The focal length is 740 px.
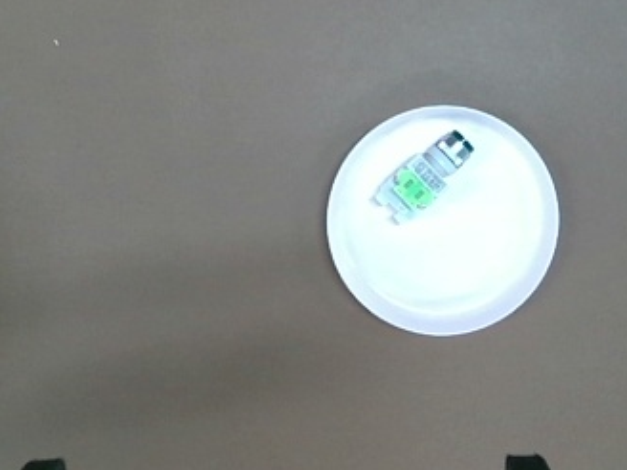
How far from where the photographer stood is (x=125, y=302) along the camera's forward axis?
0.625m

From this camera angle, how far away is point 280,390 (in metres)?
0.626

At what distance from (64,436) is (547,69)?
50.5 centimetres

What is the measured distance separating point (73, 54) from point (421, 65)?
283 millimetres

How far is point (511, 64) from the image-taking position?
582 millimetres

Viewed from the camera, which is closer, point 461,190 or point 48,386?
point 461,190

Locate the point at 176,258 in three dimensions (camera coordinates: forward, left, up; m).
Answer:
(0.618, 0.112, -0.019)

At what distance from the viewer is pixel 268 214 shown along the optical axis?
609mm

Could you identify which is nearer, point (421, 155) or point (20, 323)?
point (421, 155)

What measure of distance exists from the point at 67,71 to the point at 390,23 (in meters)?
0.265

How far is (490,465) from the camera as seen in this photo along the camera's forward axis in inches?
24.55

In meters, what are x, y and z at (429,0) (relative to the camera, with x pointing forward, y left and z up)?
(0.580, -0.092, 0.187)

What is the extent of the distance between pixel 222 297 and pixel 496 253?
227 mm

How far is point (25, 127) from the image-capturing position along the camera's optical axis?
0.611 meters

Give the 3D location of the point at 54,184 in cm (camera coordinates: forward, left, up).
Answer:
(61.6, 21.4, 4.2)

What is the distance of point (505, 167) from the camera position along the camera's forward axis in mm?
588

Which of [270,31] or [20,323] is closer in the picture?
[270,31]

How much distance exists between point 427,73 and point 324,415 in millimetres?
295

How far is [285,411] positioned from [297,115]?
0.810ft

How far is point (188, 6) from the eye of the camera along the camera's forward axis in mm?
591

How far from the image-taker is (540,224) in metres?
0.590
